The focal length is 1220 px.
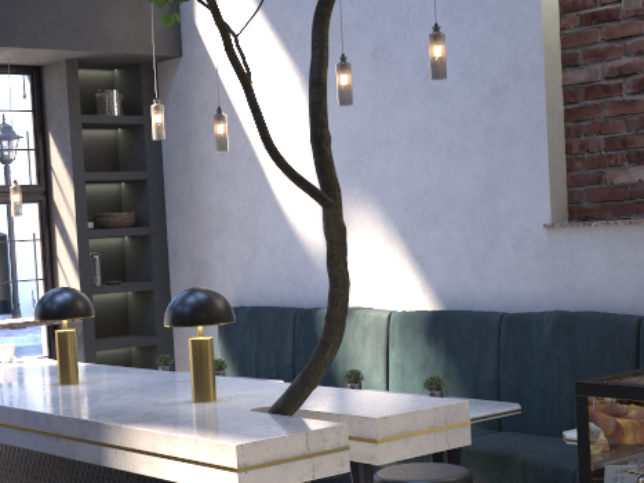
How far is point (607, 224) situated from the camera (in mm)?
6376

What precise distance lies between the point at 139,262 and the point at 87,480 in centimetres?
464

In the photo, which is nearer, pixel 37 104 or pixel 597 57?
pixel 597 57

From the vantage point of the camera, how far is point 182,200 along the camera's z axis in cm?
930

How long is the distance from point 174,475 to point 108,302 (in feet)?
19.6

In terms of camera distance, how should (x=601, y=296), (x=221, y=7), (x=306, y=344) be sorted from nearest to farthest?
(x=601, y=296) < (x=306, y=344) < (x=221, y=7)

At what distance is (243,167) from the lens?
28.6ft

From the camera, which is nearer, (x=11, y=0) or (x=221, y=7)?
(x=11, y=0)

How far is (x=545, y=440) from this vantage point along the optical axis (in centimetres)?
633

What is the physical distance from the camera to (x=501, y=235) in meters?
6.95

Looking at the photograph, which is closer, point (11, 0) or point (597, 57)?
point (597, 57)

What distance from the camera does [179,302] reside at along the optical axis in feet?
14.3

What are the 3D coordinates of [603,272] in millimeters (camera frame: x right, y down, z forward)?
(1461, 164, 6443)

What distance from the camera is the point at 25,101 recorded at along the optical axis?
9.16 meters

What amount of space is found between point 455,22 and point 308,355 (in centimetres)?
233

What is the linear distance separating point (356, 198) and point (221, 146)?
1.03 metres

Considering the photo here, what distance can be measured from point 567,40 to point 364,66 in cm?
145

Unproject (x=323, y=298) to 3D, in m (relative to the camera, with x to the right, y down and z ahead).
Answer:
(0.01, 0.38, 8.12)

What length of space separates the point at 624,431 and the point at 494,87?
4.58 metres

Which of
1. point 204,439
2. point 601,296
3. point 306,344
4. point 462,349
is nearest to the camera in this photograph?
point 204,439

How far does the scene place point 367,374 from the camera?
7.54 m

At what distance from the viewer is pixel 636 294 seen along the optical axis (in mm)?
6299

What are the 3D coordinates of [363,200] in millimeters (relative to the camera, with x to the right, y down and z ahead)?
(260, -256, 7788)
